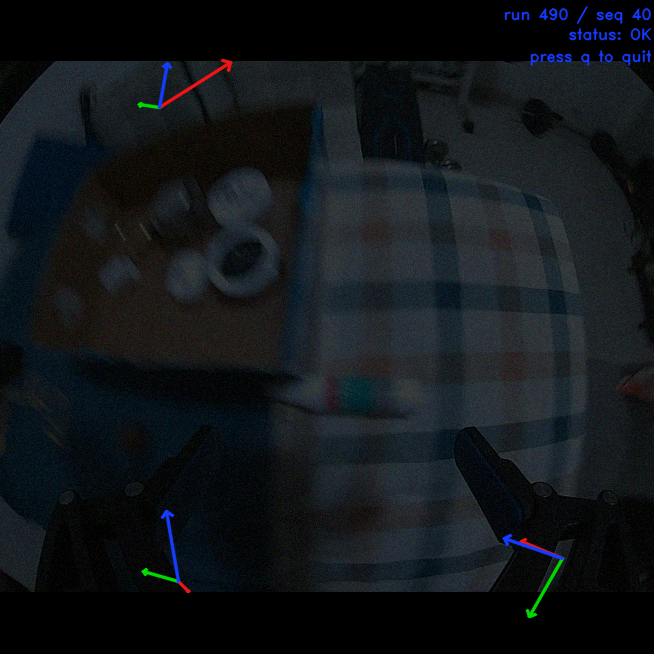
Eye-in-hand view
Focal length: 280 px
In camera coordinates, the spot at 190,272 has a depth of 25.9 cm.
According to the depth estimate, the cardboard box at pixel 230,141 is 24.8 cm from the camera.
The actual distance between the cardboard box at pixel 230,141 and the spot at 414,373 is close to 30.9 cm.
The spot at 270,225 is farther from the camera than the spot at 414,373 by 4.0 cm.
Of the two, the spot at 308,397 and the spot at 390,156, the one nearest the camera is the spot at 308,397.
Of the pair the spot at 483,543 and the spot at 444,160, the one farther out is the spot at 444,160.
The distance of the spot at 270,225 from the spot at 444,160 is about 119.7 cm.
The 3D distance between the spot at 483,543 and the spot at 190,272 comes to 41.8 cm.
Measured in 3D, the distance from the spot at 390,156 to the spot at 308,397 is 116.5 cm.
